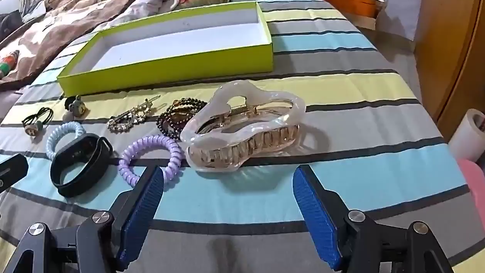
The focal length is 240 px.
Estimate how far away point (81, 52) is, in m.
0.315
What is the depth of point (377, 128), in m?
0.170
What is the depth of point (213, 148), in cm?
14.8
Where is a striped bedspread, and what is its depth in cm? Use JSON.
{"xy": [229, 272], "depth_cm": 11.2}
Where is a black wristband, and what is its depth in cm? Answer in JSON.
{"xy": [87, 148], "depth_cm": 19.2}
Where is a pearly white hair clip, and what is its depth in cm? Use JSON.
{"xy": [222, 136], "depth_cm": 14.8}
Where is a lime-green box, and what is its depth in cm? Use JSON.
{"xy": [218, 40], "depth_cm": 32.0}
